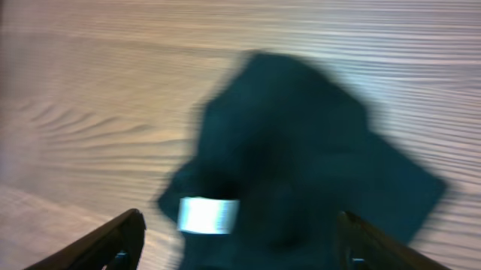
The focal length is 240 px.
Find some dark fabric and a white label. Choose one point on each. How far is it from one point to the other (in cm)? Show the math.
Dark fabric: at (291, 157), depth ≈ 23.9 cm
White label: at (207, 214), depth ≈ 25.8 cm
Gap across the image ≈ 10.5 cm
Depth gap = 25.8 - 23.9 = 1.9 cm
Total distance = √(gap across the image² + depth gap²) = √(10.5² + 1.9²) = 10.7 cm
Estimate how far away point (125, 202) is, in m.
0.285
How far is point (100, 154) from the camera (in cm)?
29.2
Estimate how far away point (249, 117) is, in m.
0.247
